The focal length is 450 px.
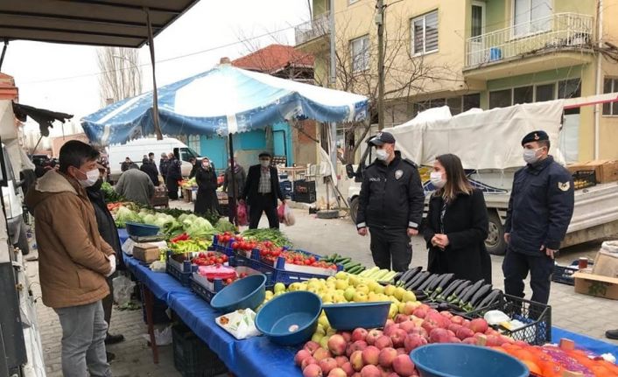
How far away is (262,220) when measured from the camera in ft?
42.1

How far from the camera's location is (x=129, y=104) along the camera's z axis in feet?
19.5

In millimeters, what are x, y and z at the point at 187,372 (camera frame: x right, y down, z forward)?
(-1070, 1623, 3947)

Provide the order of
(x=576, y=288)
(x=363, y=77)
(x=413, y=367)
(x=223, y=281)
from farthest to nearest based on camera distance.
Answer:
(x=363, y=77)
(x=576, y=288)
(x=223, y=281)
(x=413, y=367)

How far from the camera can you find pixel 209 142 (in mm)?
29984

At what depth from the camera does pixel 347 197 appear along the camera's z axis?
45.7 feet

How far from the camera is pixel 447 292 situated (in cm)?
285

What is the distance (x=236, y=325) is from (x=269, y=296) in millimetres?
441

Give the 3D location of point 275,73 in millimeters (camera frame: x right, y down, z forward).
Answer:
(-1506, -5125, 19984)

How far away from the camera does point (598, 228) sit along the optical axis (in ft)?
25.7

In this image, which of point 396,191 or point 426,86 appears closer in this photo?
point 396,191

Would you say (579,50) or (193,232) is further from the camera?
(579,50)

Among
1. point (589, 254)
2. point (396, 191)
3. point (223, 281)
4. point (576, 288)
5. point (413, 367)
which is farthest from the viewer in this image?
point (589, 254)

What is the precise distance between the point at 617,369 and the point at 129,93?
44989 millimetres

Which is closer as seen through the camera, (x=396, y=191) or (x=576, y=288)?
(x=396, y=191)

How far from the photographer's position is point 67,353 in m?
3.14

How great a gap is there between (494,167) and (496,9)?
9675mm

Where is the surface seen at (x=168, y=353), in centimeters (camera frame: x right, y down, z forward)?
(-146, 172, 465)

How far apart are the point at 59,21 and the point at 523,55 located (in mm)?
12644

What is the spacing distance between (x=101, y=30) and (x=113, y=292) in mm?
2828

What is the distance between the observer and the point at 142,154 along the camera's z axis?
75.9 feet

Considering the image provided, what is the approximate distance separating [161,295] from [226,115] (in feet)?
7.87

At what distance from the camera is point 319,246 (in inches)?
383
